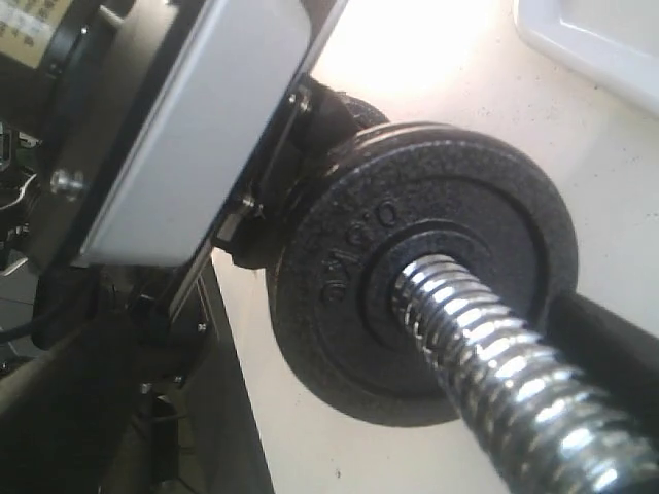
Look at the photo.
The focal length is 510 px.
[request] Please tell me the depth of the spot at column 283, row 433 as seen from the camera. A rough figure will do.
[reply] Approx. 36 centimetres
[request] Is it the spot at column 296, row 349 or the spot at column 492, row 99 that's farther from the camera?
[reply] The spot at column 492, row 99
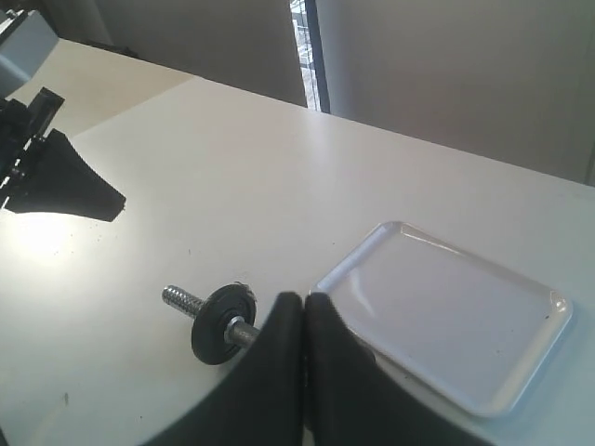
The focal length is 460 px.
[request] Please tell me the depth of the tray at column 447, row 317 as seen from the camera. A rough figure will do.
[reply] Approx. 54 centimetres
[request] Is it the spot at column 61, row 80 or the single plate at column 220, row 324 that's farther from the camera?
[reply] The spot at column 61, row 80
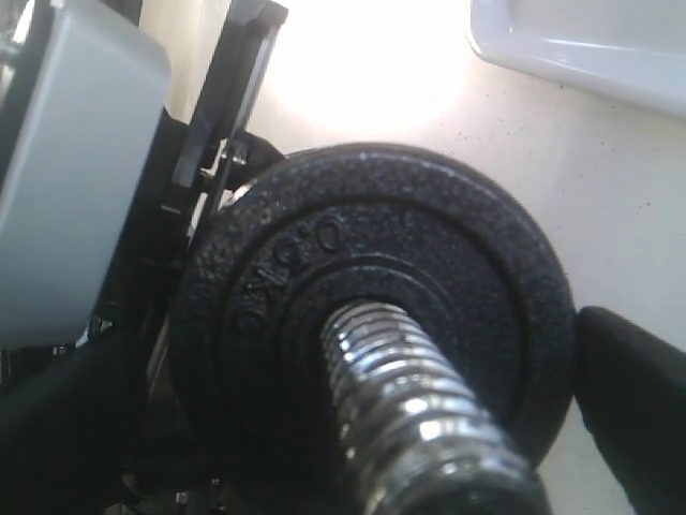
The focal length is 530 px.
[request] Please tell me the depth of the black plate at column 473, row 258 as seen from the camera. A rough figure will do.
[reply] Approx. 10 centimetres
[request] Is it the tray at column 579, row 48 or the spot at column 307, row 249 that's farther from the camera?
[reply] The tray at column 579, row 48
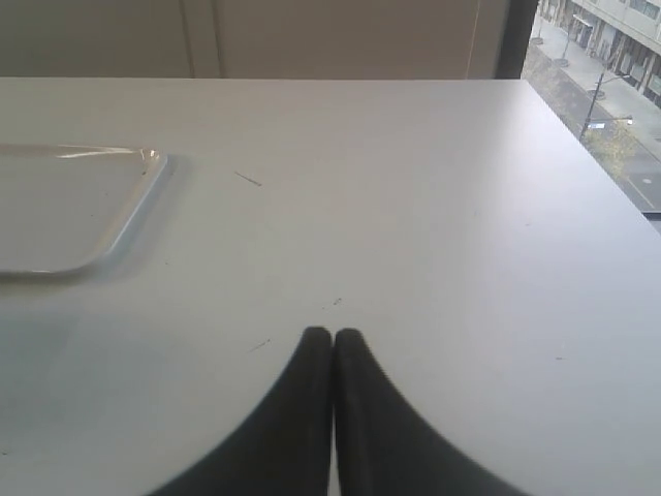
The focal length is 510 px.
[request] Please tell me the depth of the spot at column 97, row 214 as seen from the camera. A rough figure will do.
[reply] Approx. 43 centimetres
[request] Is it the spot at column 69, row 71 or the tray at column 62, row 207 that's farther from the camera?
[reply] The spot at column 69, row 71
